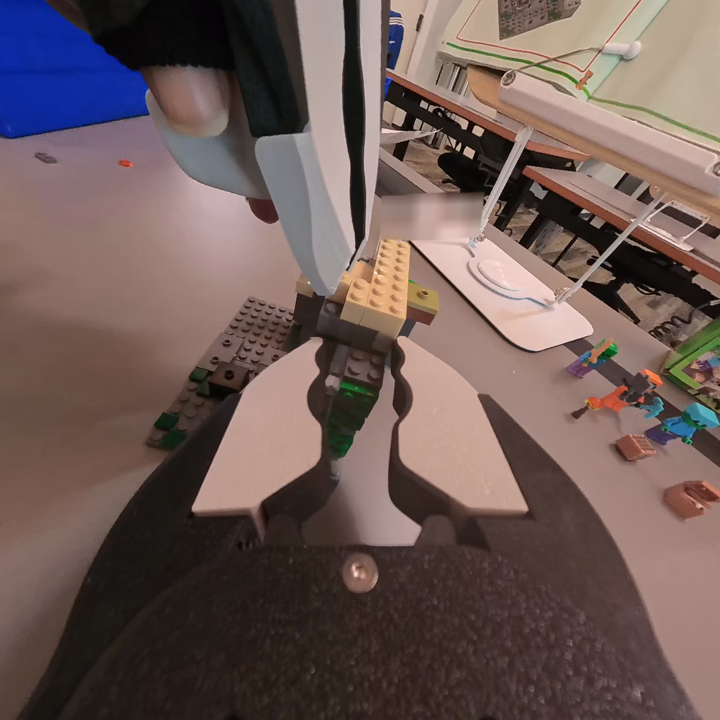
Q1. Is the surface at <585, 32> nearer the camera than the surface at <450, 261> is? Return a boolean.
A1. true

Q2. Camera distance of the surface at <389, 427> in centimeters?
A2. 19.8

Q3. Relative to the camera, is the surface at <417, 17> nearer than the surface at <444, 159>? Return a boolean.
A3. false

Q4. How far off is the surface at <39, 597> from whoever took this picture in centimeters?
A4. 10.8

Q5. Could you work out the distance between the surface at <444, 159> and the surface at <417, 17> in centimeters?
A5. 369.6

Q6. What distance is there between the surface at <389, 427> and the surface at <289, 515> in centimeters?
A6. 13.4

